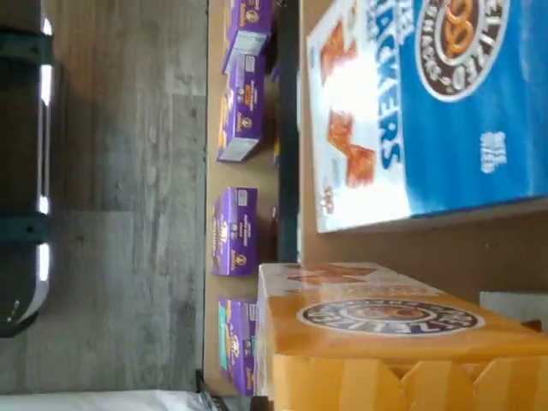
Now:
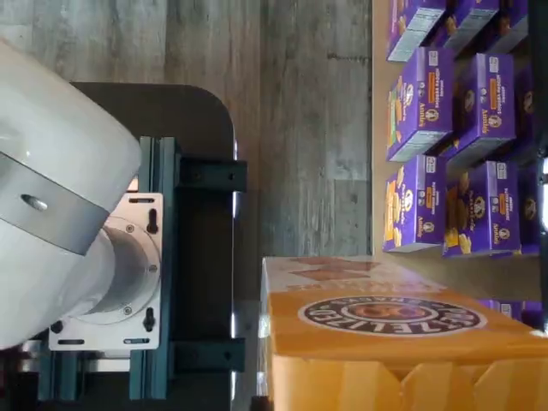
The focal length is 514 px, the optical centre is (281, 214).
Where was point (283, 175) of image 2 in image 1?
[120, 85]
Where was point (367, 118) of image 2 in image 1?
[207, 34]
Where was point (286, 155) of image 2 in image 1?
[122, 64]
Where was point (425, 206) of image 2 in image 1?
[245, 102]
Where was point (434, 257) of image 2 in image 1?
[265, 166]
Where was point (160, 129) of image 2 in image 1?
out of view
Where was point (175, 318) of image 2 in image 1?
out of view
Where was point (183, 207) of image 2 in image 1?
out of view
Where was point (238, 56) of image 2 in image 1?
out of view
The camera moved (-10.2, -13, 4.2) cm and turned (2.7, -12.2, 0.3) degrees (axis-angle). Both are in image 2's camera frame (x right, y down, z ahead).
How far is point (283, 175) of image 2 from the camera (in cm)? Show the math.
Same point in image 1: (120, 85)
Lens distortion: small
Corrected for the turn = (120, 85) rotated by (-2.7, 12.2, -0.3) degrees = (235, 116)
Disparity in y = 116 − 175 = -59 px
Pixels from centre = 116 − 214 = -98 px
Depth = (focal length × move down − pixels from centre × move ahead) ÷ disparity = (514 × (-13) − (-98) × 4.2) ÷ (-59) = (-6682 − (-411.6)) ÷ (-59) = -6270.4 ÷ (-59) = 106.3 cm
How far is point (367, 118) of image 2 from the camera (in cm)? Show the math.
Same point in image 1: (207, 34)
Lens distortion: small
Corrected for the turn = (207, 34) rotated by (-2.7, 12.2, -0.3) degrees = (316, 62)
Disparity in y = 62 − 118 = -56 px
Pixels from centre = 62 − 214 = -152 px
Depth = (focal length × move down − pixels from centre × move ahead) ÷ disparity = (514 × (-13) − (-152) × 4.2) ÷ (-56) = (-6682 − (-638.4)) ÷ (-56) = -6043.6 ÷ (-56) = 107.9 cm
